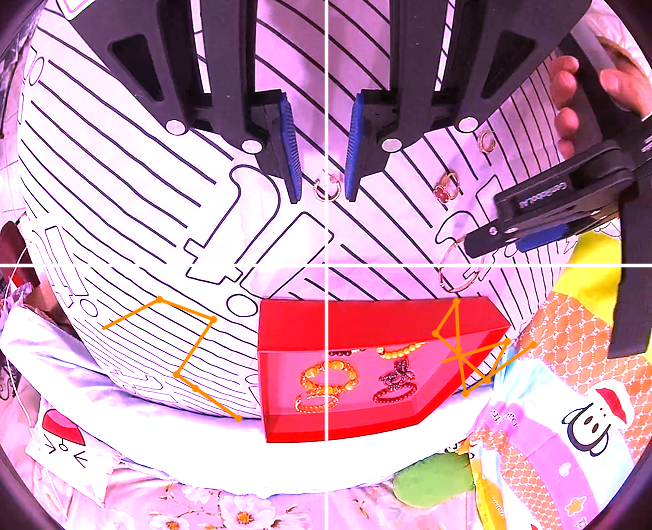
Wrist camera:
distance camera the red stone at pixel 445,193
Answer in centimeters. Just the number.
15.6
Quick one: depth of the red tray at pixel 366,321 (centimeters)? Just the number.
18.4
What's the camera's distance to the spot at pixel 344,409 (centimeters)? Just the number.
32.9
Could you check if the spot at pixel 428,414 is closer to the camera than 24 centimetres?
Nope
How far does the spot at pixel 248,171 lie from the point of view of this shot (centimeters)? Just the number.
14.0
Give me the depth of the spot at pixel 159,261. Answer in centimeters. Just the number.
15.9
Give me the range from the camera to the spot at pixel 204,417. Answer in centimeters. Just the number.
28.6
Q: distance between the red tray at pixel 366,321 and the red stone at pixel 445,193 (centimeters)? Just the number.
11.0
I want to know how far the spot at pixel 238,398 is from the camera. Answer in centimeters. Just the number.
27.6
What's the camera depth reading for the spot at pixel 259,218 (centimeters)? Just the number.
15.7
